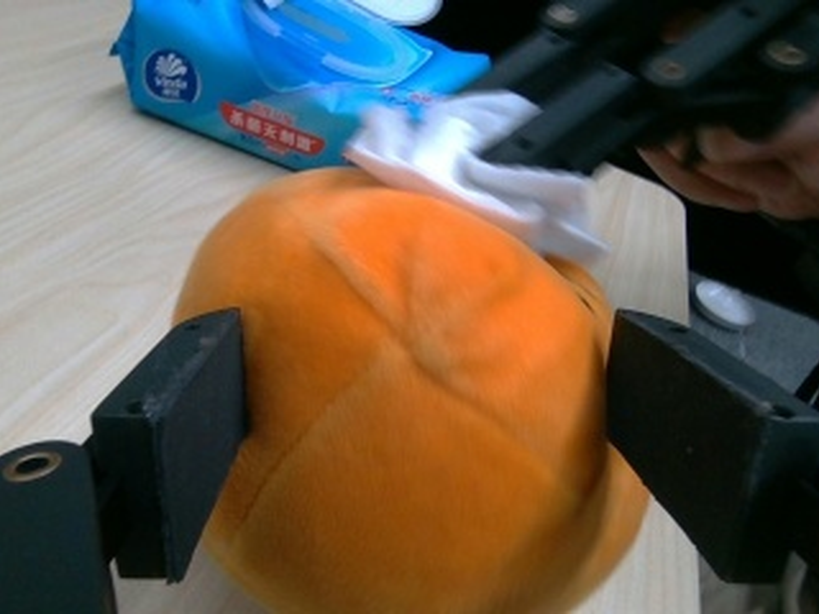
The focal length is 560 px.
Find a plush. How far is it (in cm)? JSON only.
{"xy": [433, 492], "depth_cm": 8.3}
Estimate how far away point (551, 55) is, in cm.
13.1
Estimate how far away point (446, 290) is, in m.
0.09
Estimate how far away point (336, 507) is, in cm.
8.4
